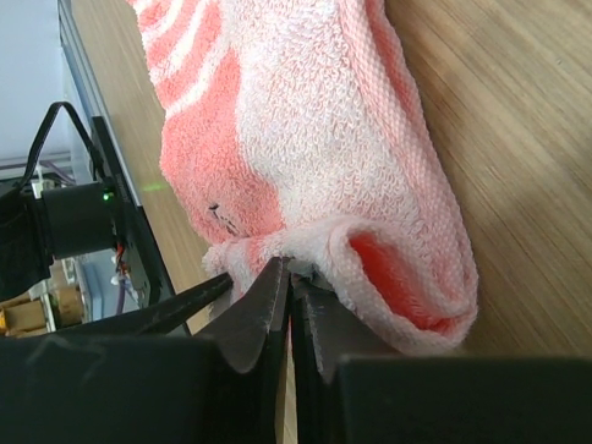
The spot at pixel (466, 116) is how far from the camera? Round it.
Roughly 10 centimeters.
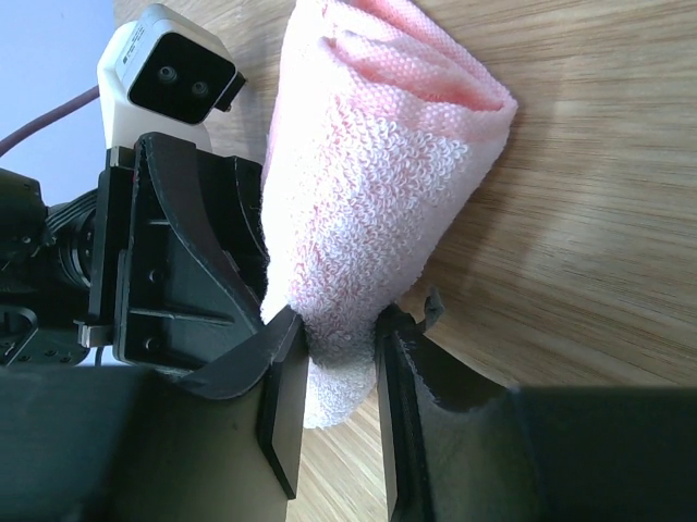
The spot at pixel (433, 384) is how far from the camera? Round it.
Roughly 8 centimeters.
